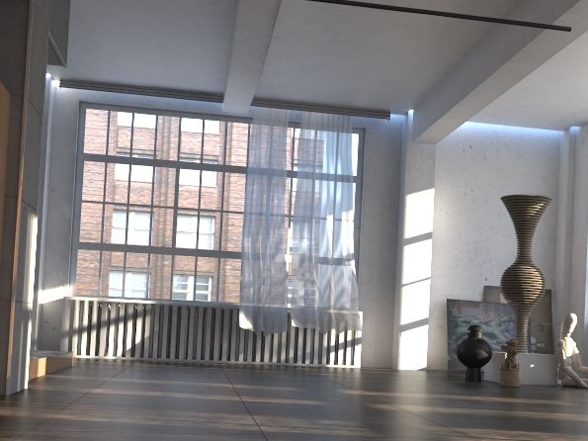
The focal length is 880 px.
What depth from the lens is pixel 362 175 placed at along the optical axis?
13.8 meters

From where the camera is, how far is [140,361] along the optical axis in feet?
40.2

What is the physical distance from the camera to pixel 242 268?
13.1m

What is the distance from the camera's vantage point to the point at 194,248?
43.8ft

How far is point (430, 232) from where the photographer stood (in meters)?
13.4

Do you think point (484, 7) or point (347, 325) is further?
point (347, 325)

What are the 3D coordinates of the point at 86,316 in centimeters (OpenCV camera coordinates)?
(-294, 138, 1275)

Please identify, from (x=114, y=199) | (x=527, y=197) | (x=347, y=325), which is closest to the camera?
(x=527, y=197)

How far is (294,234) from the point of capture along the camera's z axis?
43.5 ft

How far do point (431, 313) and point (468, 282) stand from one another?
81 cm

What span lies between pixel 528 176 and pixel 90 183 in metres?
6.82

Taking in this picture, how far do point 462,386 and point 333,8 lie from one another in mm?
4282

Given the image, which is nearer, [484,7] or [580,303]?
[484,7]

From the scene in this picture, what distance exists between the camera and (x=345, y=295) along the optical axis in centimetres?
1286

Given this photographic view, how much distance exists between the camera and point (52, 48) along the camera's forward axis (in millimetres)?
7504

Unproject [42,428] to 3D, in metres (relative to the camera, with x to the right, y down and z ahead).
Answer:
(-1.20, 1.00, 4.27)

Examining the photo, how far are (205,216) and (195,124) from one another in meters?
1.39

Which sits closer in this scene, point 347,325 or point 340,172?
point 347,325

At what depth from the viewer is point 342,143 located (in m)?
13.5

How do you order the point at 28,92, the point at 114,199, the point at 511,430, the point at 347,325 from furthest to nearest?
the point at 114,199 → the point at 347,325 → the point at 28,92 → the point at 511,430

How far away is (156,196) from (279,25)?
4.10 m

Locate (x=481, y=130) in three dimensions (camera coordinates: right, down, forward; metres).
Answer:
(3.03, -1.46, 14.11)

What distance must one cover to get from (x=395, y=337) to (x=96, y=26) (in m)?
6.15
